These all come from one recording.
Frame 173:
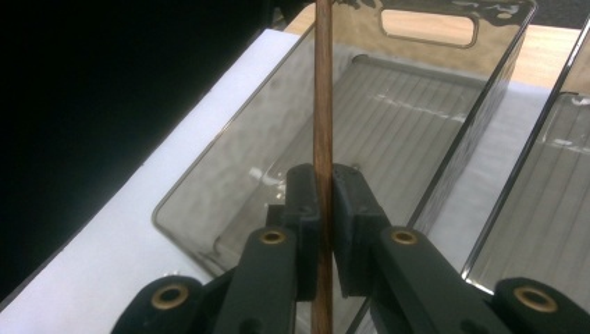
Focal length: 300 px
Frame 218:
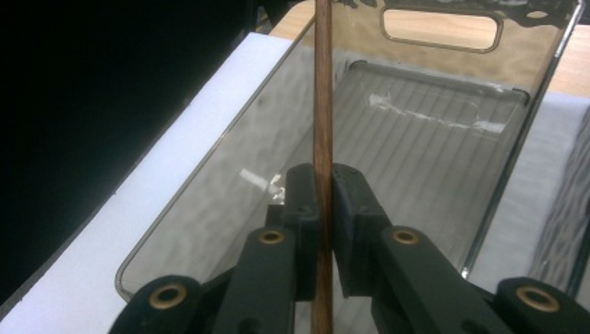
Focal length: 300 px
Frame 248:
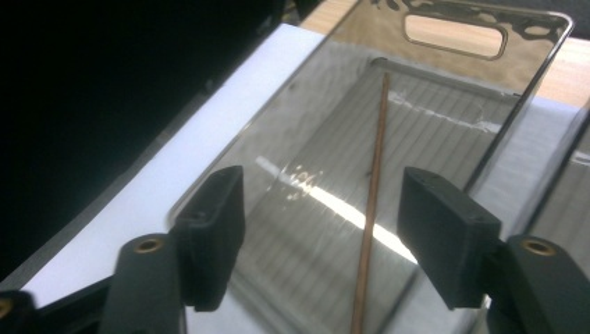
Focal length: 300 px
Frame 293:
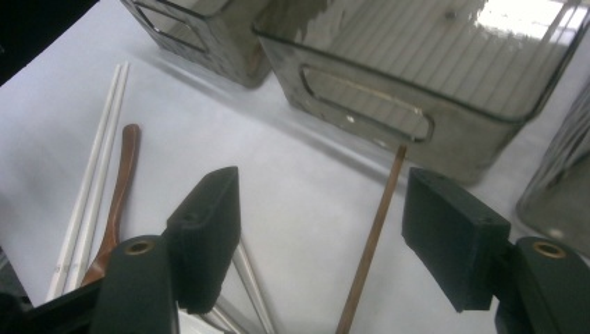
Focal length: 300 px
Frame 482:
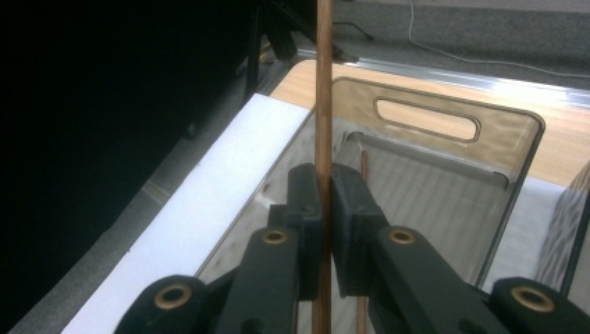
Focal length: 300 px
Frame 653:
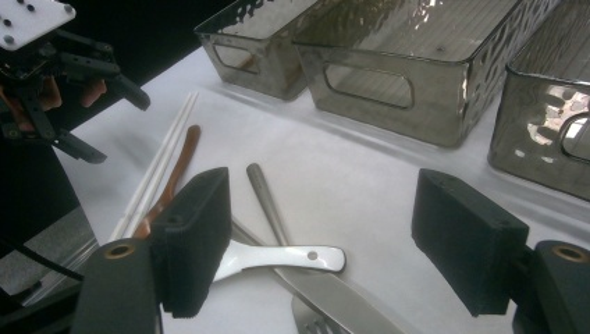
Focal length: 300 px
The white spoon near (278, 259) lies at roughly 19.6 centimeters from the camera.
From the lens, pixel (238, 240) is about 23.1 centimeters away.
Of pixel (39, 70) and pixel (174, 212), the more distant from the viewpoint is pixel (39, 70).
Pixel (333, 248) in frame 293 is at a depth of 19.1 centimeters.
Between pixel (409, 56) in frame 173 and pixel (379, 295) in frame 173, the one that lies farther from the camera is pixel (409, 56) in frame 173.
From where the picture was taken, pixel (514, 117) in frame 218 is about 21.5 centimeters away.
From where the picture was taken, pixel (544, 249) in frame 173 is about 18.8 centimeters away.
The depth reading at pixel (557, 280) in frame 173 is 17.9 centimeters.
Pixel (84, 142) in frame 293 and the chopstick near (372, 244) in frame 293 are 28.2 centimeters apart.
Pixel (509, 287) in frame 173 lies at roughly 5.4 centimeters from the camera.
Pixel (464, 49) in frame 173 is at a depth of 25.6 centimeters.
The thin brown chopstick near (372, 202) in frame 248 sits 24.7 centimeters from the camera.
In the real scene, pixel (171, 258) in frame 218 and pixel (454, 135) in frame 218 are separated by 21.7 centimeters, point to point.
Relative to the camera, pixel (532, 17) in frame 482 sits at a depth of 117.4 centimeters.
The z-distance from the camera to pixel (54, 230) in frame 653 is 126.9 centimeters.
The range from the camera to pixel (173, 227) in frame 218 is 19.0 centimeters.
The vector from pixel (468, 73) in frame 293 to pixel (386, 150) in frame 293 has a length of 8.4 centimeters.
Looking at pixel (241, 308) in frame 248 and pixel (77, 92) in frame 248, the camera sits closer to pixel (241, 308) in frame 248.
